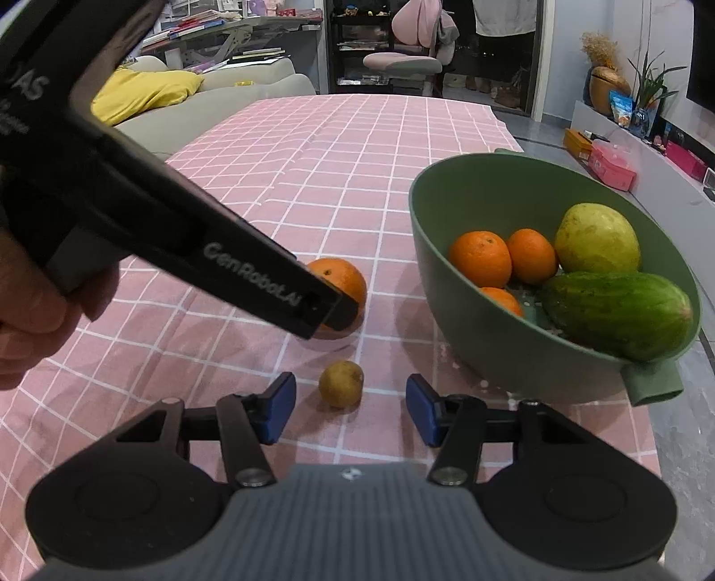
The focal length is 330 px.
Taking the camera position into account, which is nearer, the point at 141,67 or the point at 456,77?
the point at 141,67

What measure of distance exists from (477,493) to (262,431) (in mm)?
64

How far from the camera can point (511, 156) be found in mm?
222

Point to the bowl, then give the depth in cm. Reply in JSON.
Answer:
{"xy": [469, 349], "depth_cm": 15.2}

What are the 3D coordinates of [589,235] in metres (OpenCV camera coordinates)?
(0.154, -0.043, 0.175)

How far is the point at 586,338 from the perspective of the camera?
0.126m

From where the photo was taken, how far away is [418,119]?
0.555 metres

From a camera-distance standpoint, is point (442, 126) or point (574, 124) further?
point (574, 124)

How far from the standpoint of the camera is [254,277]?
86mm

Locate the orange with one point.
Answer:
[346, 281]

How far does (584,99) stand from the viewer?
1.669 meters

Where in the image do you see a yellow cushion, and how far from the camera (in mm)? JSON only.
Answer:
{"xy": [148, 90], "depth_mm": 813}

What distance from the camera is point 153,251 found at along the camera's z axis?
6.7 centimetres

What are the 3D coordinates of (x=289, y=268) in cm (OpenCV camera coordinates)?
(-1.8, -0.9, 9.2)

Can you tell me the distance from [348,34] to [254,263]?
2782 millimetres

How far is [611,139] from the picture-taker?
55.43 inches

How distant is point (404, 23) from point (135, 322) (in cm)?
221.9

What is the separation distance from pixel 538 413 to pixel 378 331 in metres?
0.138

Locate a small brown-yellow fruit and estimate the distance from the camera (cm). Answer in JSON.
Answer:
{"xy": [342, 384], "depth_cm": 16.2}

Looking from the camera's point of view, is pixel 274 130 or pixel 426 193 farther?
pixel 274 130

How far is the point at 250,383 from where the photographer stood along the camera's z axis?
0.612 ft
